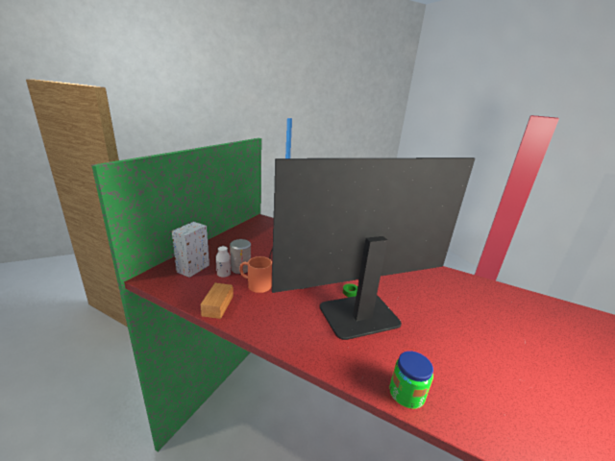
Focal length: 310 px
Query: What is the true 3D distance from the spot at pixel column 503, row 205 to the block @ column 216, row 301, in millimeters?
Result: about 1684 mm
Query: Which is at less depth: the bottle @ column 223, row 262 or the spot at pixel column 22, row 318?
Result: the bottle @ column 223, row 262
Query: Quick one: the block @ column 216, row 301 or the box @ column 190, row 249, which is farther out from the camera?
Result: the box
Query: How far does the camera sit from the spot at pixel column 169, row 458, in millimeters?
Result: about 1415 mm
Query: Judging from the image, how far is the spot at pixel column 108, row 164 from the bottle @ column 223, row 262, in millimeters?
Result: about 458 mm
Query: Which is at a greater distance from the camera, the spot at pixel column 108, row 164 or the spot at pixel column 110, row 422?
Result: the spot at pixel column 110, row 422
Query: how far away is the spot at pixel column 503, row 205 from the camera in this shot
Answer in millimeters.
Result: about 1789 mm
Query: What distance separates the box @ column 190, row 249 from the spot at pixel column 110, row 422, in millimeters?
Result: about 1165 mm
